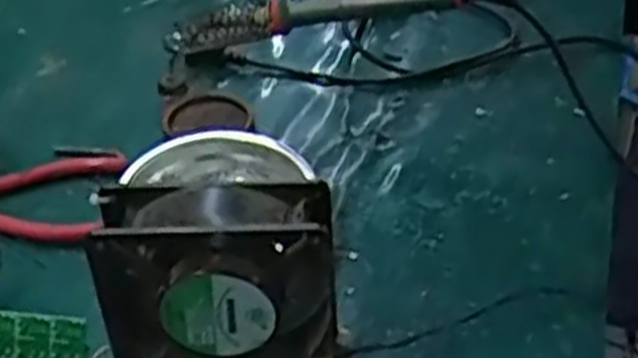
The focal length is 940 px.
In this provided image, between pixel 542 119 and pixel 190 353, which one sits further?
pixel 542 119

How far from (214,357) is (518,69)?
35.9 cm

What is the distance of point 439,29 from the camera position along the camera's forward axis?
777 millimetres

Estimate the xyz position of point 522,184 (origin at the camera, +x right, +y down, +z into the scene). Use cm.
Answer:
(13.8, 0.4, 64.0)

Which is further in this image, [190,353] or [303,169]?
[303,169]

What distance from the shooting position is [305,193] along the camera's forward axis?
46.9 cm

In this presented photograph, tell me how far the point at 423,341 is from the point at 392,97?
0.245 meters

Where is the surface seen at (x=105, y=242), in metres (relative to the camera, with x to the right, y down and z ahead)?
(-0.103, 0.031, 0.453)

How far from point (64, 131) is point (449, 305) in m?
0.334

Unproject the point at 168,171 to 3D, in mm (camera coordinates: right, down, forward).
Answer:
(-99, -5, 618)

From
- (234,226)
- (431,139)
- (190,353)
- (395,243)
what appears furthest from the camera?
(431,139)

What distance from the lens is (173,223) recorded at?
1.500 ft

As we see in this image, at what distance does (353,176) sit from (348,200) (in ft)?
0.102

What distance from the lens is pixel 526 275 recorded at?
570mm

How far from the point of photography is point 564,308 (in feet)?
1.803

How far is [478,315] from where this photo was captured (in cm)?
55.1

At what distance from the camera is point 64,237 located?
60.3cm

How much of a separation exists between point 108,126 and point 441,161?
9.88 inches

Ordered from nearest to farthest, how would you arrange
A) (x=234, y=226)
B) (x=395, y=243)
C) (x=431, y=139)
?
(x=234, y=226)
(x=395, y=243)
(x=431, y=139)

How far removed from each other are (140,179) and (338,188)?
133 mm

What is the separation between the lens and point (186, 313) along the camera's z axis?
18.86 inches

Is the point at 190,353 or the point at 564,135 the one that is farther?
the point at 564,135

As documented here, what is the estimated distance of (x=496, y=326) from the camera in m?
0.546
